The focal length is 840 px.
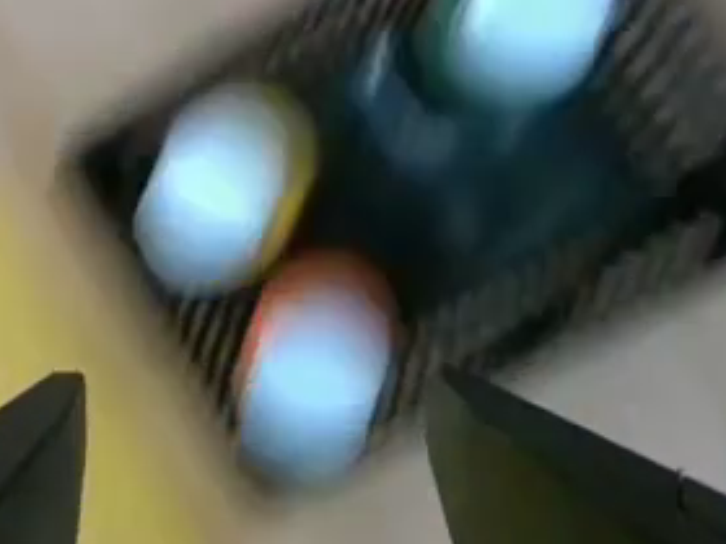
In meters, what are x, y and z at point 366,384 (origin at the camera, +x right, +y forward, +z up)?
(0.000, 0.176, -0.023)

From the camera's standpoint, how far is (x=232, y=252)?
0.173 meters

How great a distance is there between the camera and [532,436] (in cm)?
9.1

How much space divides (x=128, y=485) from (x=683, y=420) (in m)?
0.178

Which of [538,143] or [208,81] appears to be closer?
[208,81]

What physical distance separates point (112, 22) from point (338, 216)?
3.82 inches

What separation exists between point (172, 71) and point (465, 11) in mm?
126

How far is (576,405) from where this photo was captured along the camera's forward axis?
28.0cm

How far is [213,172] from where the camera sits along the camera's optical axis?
0.554ft

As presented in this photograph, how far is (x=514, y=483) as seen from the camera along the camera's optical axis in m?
0.089

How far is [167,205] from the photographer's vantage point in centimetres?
17.1

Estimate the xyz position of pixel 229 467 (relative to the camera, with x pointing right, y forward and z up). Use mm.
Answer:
(-46, 282, -66)

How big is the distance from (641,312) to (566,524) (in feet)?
0.511

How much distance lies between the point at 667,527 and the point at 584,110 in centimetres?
21.0

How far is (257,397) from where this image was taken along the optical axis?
0.178 meters

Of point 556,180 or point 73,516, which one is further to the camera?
point 556,180

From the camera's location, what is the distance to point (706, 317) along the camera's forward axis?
0.911 ft

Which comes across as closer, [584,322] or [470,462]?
[470,462]

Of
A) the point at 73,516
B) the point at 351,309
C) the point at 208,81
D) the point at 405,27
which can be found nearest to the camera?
the point at 73,516

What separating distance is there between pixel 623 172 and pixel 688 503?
20.4 centimetres

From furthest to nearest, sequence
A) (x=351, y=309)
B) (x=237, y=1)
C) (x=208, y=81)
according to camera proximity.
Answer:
1. (x=237, y=1)
2. (x=208, y=81)
3. (x=351, y=309)

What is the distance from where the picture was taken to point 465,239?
0.272 meters

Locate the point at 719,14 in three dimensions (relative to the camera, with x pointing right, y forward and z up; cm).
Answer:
(10.0, 26.6, 7.5)
